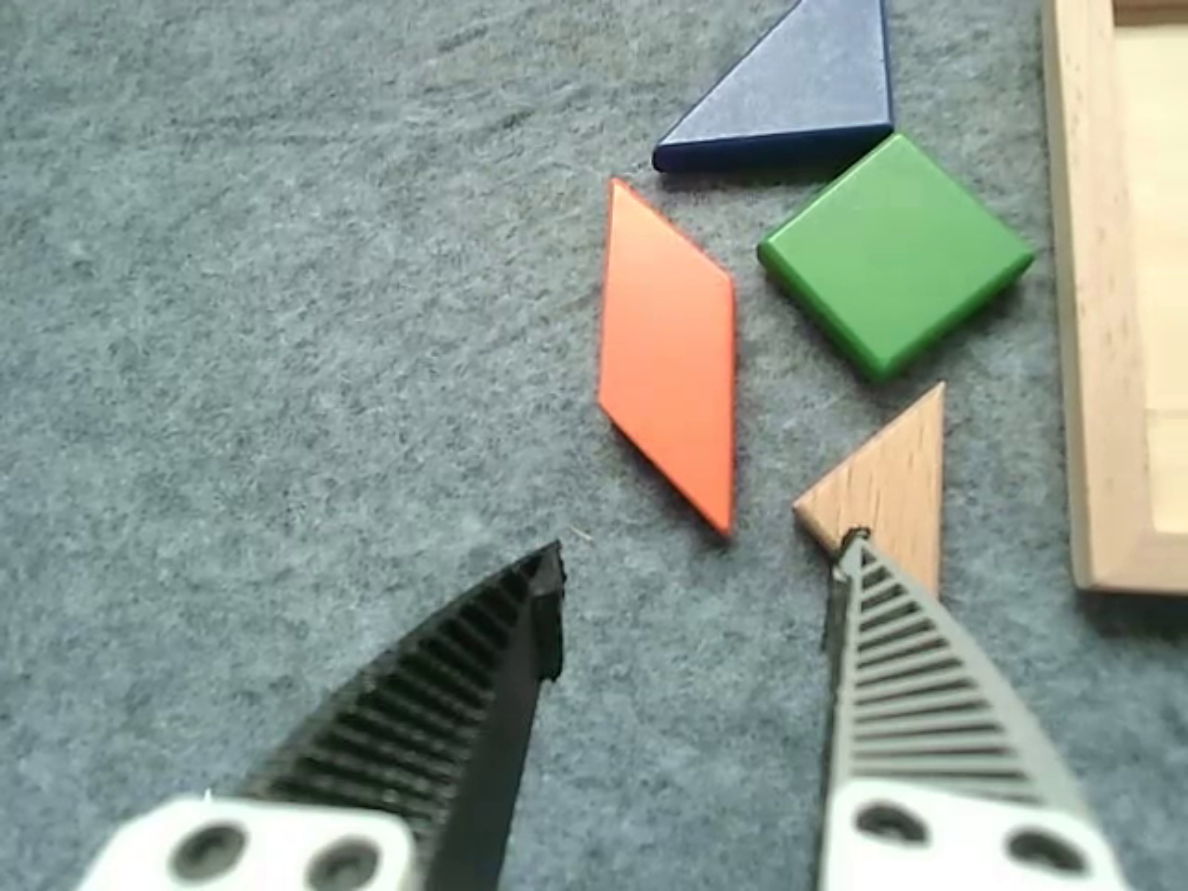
Is the orange parallelogram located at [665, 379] on the right-hand or left-hand side of the green square in this picture?
[A] right [B] left
Answer: B
With respect to the dark blue triangle located at [806, 97], does the orange parallelogram appear down or up in the frame?
[A] down [B] up
Answer: A
From the green square, which vertical direction in the image leads to the dark blue triangle located at [806, 97]? Pick up or down.
[A] down [B] up
Answer: B
Can you tell me if the green square is too wide for a gripper that opens to 0.6 in?
[A] No [B] Yes
Answer: B
Vertically in the image, from the wooden triangle located at [884, 490] to the green square: up or down?
[A] up [B] down
Answer: A
Locate the orange parallelogram first; is the wooden triangle located at [884, 490] on its left or right side in the image?
[A] right [B] left
Answer: A
To sit in the horizontal centre of the image, should the dark blue triangle located at [806, 97] move right or left?
[A] left [B] right
Answer: A
